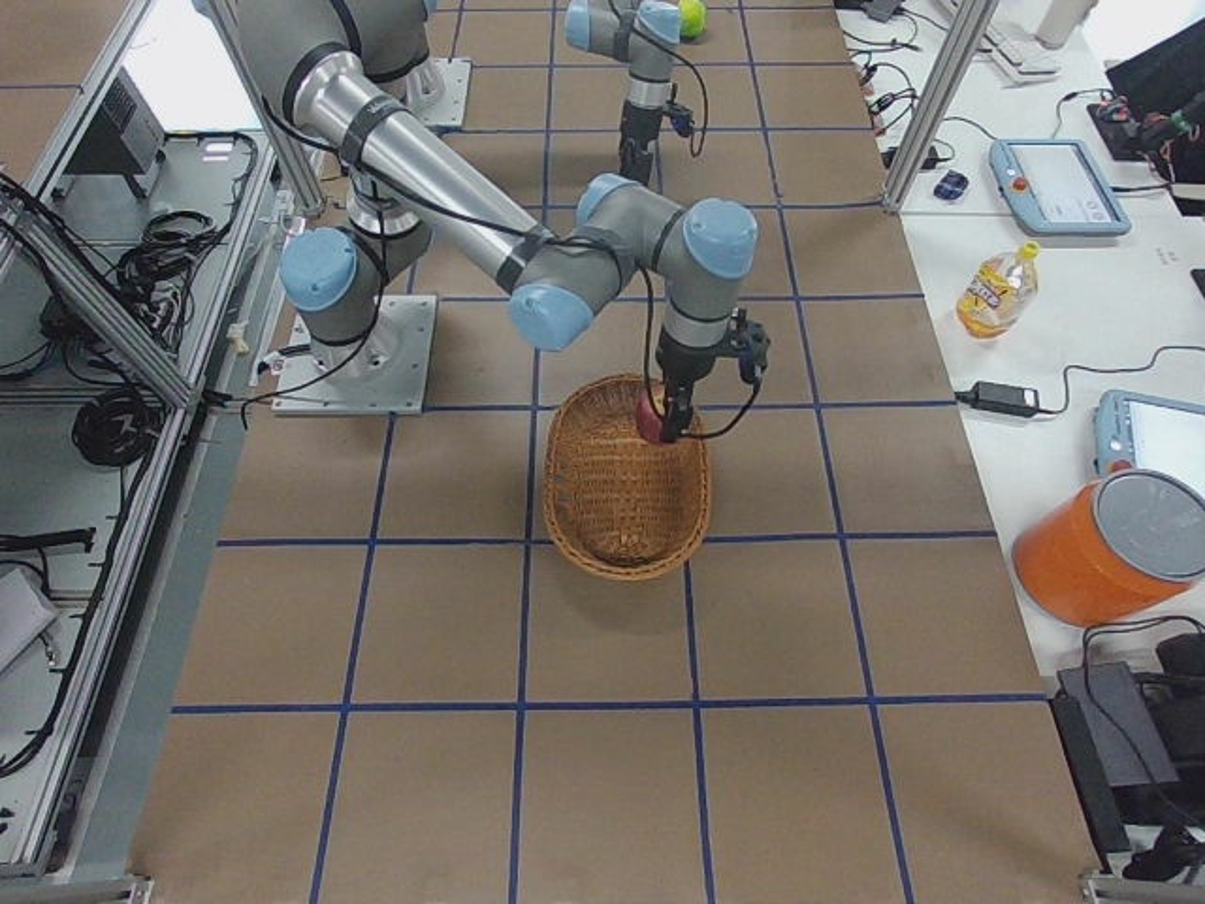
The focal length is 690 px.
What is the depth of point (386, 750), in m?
0.917
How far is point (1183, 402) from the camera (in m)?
1.233
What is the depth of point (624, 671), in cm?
96.6
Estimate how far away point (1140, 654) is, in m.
1.044
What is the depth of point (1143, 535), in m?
0.917
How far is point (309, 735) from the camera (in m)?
0.927
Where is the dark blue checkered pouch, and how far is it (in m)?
(949, 187), 1.518 m
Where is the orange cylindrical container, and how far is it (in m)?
(1132, 539), 0.916 m
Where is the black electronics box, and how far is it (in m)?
(1134, 741), 0.902 m
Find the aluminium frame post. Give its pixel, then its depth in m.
(955, 55), 1.134 m
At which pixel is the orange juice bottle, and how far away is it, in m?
(1002, 287), 1.250 m
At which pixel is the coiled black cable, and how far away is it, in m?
(115, 426), 2.007 m
